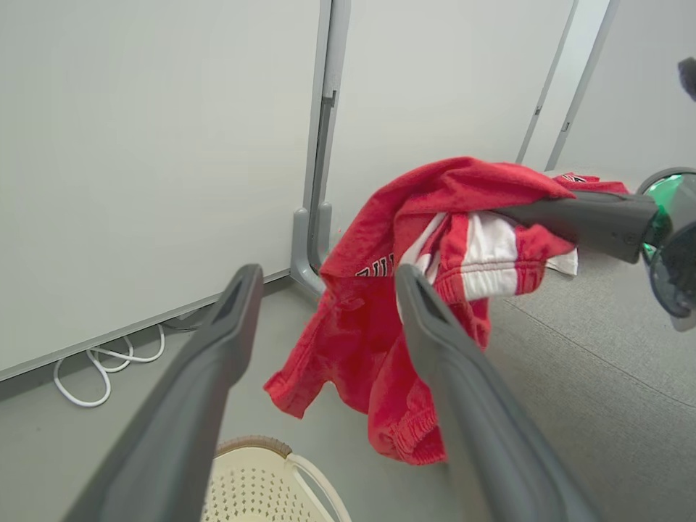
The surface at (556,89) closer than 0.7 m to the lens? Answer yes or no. no
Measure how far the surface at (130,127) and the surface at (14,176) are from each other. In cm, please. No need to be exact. Approximately 16 cm.
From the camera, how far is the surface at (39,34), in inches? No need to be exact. About 16 in from the camera.
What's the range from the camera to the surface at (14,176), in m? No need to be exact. The surface at (14,176) sits about 0.44 m away.
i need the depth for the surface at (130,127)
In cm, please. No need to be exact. Somewhere near 51 cm.
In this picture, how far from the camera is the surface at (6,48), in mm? Somewhere near 379 mm.
